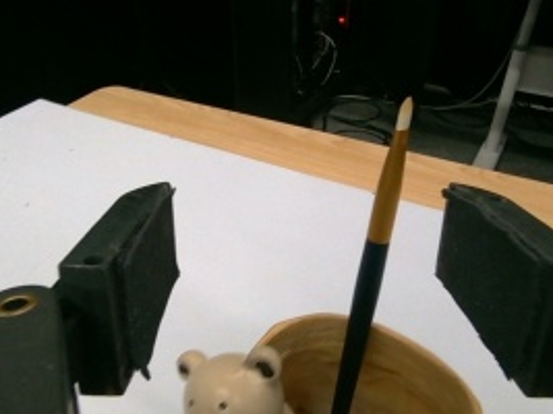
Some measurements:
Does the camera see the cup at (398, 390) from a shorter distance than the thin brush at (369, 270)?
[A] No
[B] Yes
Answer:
A
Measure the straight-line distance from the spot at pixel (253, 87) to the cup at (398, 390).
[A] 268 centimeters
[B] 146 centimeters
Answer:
B
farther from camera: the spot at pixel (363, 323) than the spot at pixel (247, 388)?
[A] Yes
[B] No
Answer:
A
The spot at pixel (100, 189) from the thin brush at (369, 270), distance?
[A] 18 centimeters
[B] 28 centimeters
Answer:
B
